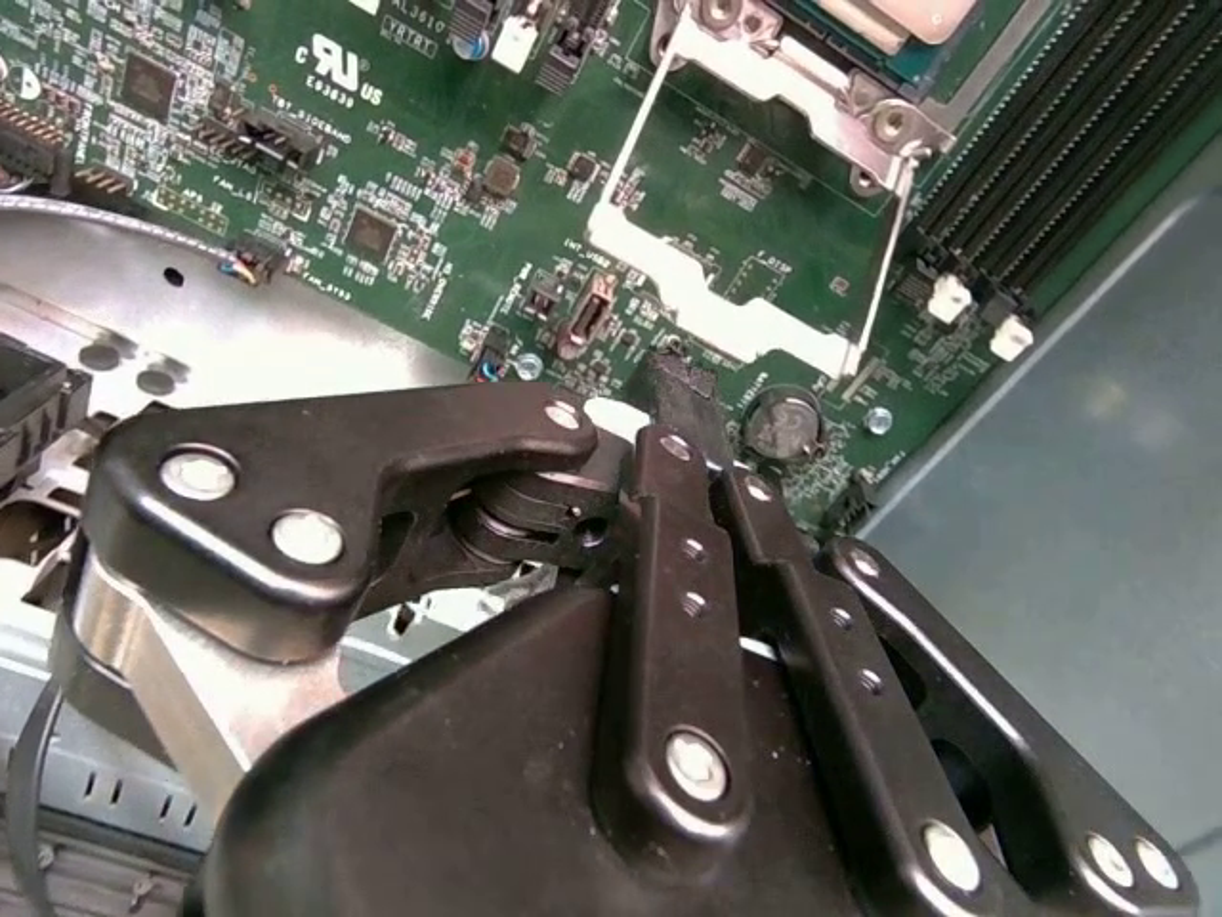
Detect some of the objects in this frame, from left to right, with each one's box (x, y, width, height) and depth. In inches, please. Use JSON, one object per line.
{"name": "green circuit board", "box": [0, 0, 997, 525], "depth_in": 7.4}
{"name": "square black chip", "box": [118, 53, 60, 71], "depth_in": 6.9}
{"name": "black plastic connector", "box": [229, 231, 63, 54], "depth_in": 7.4}
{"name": "square black chip", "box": [344, 206, 53, 58], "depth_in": 7.6}
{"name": "square black chip", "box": [567, 153, 33, 30], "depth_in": 7.1}
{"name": "silver metal bracket", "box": [586, 0, 346, 378], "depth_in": 6.3}
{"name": "black plastic connector", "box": [817, 472, 61, 69], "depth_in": 8.9}
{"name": "black memory slot", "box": [918, 0, 197, 239], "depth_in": 6.9}
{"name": "black memory slot", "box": [947, 4, 237, 260], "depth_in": 6.8}
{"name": "black memory slot", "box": [978, 13, 244, 268], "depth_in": 6.4}
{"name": "black memory slot", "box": [1006, 57, 216, 235], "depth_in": 7.4}

